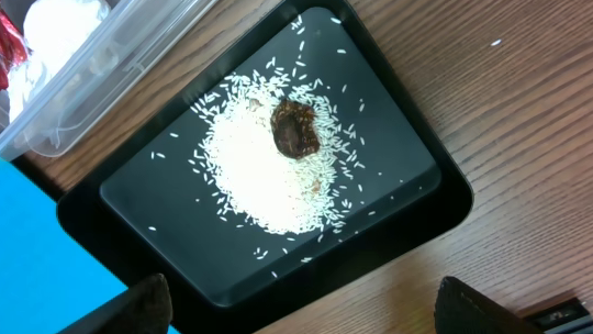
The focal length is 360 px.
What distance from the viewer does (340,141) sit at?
269mm

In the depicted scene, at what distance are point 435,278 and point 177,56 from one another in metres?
0.28

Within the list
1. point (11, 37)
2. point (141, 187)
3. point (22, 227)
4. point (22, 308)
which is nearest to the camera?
point (11, 37)

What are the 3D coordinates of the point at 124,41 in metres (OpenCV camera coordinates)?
(-0.117, -0.086, 0.242)

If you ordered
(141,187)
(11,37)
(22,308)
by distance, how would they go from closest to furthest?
(11,37)
(141,187)
(22,308)

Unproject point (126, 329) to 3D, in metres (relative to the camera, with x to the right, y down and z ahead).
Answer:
(-0.035, 0.033, 0.074)

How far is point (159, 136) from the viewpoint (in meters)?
0.28

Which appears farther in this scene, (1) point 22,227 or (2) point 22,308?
(2) point 22,308

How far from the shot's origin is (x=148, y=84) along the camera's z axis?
27.0 cm

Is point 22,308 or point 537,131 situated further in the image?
point 22,308

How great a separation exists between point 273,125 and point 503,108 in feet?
0.54

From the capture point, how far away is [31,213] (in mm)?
329

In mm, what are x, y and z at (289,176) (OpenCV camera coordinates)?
(-6, 7, 285)

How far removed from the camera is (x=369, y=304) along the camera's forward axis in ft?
1.10

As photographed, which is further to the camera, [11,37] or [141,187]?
[141,187]

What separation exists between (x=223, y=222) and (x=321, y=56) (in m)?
0.16

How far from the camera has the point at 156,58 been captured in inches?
10.24

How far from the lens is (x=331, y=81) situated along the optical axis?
252mm

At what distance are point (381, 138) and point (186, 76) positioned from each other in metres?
0.15

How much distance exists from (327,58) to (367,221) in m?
0.14

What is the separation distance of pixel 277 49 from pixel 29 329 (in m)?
0.41

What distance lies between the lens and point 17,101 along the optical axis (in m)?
0.23

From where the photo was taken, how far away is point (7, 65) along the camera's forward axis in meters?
0.24
